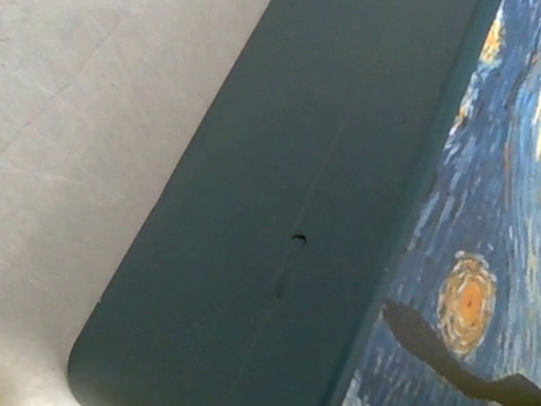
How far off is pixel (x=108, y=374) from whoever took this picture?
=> 9.7 centimeters from the camera.
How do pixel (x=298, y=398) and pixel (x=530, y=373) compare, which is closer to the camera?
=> The closer one is pixel (x=298, y=398).
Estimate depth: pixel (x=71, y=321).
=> 11.1 centimeters.
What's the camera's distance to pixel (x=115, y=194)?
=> Close to 11.7 centimeters.
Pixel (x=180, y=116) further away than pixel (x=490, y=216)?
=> yes
